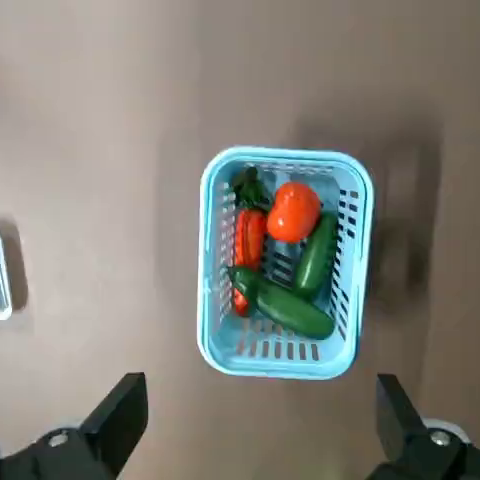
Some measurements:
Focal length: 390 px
Along the tool axis, the tomato at column 293, row 211 sits beyond the tool tip by 37.1 cm.
Along the tool axis, the basket at column 282, row 346 sits beyond the tool tip by 36.4 cm.
Relative to where the gripper currently aims, the tomato at column 293, row 211 lies 1.8 cm to the right and 5.2 cm up.
To line the gripper up with the basket at column 282, row 346, it needs to move 0.3 cm to the right.
